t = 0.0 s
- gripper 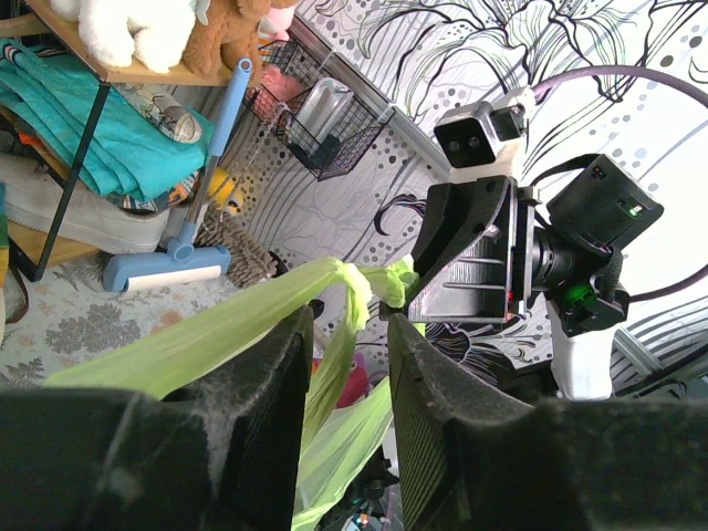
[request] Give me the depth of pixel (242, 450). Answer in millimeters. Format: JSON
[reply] {"estimate_mm": 55}
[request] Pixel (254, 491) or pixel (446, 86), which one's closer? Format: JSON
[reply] {"estimate": "pixel (254, 491)"}
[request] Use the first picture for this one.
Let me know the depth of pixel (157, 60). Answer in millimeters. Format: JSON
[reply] {"estimate_mm": 521}
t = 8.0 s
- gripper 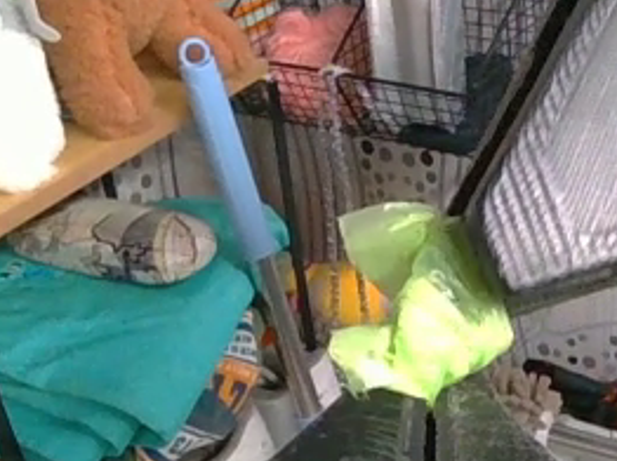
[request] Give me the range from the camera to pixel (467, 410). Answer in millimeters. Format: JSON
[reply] {"estimate_mm": 103}
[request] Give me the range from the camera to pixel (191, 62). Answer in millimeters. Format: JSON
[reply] {"estimate_mm": 608}
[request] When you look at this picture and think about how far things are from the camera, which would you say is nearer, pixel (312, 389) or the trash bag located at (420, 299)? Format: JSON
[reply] {"estimate": "trash bag located at (420, 299)"}
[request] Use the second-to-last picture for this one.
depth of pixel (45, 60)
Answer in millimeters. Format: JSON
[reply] {"estimate_mm": 571}
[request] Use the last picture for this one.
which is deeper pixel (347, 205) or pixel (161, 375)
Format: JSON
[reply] {"estimate": "pixel (347, 205)"}
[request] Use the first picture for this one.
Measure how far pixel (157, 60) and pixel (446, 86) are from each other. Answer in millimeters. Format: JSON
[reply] {"estimate_mm": 484}
